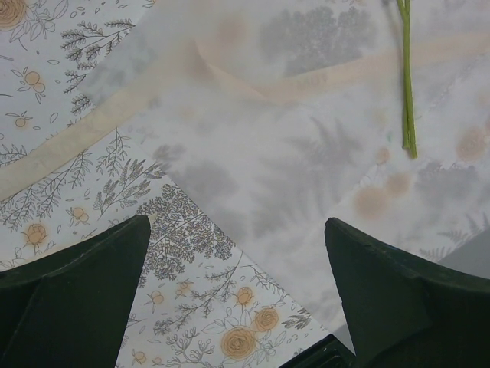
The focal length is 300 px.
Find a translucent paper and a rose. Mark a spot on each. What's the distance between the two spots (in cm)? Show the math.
Translucent paper: at (272, 116), depth ≈ 31.3 cm
Rose: at (239, 341), depth ≈ 33.6 cm
Difference across the image ≈ 24.9 cm
Depth difference = 33.6 - 31.3 = 2.3 cm
Distance = sqrt(difference across the image^2 + depth difference^2) = sqrt(24.9^2 + 2.3^2) = 25.0 cm
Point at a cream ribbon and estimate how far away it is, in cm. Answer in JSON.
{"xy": [118, 109], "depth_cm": 28.9}
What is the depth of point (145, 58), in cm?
28.8
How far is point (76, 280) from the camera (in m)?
0.083
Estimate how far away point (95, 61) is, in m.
0.281
